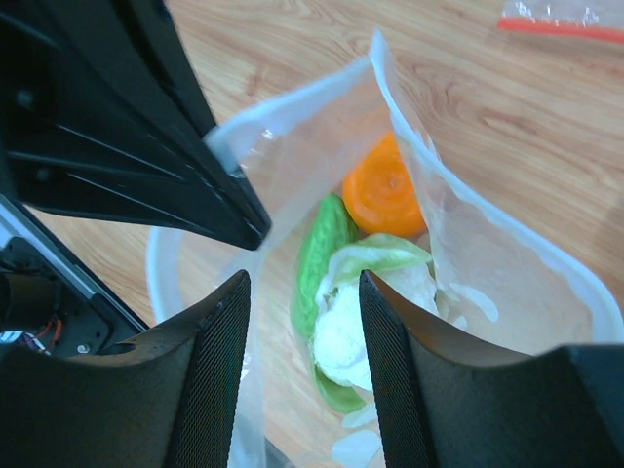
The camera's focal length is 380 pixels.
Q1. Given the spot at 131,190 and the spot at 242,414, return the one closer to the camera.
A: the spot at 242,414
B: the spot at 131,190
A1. B

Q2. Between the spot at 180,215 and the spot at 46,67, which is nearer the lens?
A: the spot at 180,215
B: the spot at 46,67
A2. B

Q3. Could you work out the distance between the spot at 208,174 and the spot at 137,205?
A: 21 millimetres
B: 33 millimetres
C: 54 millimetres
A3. B

